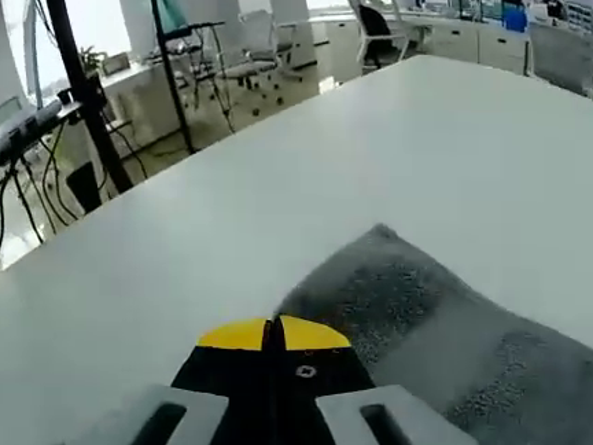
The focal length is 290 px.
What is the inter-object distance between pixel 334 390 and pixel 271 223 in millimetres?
163

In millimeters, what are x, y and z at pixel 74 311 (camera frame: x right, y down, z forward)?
(-166, 75, 169)

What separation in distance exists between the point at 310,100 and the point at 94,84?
37.3cm

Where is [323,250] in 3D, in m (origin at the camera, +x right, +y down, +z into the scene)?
(0.018, 0.019, 0.199)

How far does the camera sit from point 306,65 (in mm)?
3683

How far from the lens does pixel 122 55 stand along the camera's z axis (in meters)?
1.970

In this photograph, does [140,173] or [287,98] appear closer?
[140,173]

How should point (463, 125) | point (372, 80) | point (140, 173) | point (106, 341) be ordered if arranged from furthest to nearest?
point (140, 173), point (372, 80), point (463, 125), point (106, 341)

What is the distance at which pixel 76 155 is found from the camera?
5.221ft

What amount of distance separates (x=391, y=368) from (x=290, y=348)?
6.9 cm

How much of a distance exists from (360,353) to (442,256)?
88 mm

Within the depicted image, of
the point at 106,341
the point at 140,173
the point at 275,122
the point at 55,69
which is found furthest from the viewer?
the point at 55,69

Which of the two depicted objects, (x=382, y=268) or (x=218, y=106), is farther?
(x=218, y=106)

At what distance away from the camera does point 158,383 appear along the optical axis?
131mm

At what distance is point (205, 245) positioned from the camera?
215 millimetres

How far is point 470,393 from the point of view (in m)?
0.108

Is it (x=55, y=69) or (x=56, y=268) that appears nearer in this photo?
(x=56, y=268)

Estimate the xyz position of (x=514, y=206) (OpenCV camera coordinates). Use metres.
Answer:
(0.188, -0.007, 0.199)

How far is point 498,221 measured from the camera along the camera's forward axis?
0.625 ft

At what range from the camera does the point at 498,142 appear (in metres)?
0.278

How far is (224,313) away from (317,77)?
11.753 ft

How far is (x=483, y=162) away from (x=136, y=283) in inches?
13.17

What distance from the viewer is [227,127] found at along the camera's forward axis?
233.5 cm
